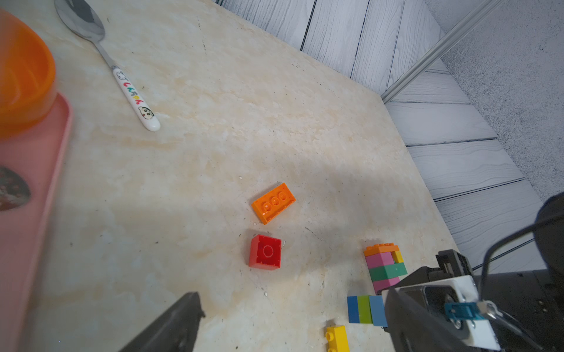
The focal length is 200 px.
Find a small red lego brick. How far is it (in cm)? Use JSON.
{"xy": [265, 257], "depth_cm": 22.4}
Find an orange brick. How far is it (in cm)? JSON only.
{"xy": [269, 206], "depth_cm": 26.7}
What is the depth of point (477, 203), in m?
0.605
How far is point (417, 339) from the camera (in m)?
0.070
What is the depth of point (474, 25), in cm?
61.9
